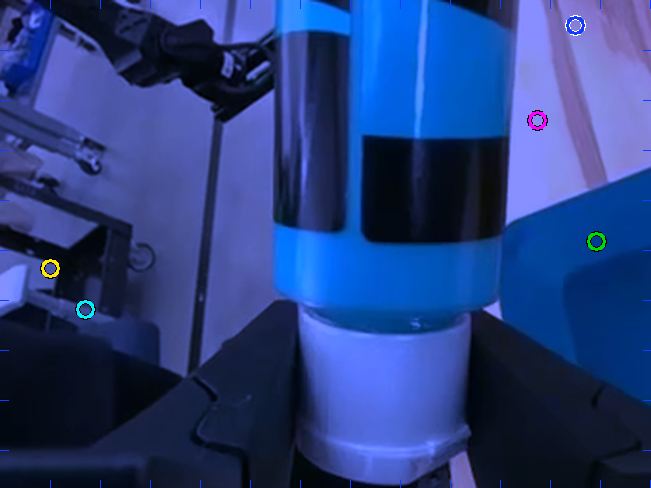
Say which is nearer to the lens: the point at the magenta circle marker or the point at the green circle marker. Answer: the point at the green circle marker
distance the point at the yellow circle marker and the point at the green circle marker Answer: 108.2 inches
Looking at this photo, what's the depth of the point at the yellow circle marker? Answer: 108.0 inches
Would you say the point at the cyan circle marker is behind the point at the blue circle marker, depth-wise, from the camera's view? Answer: yes
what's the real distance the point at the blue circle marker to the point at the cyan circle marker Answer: 55.3 inches
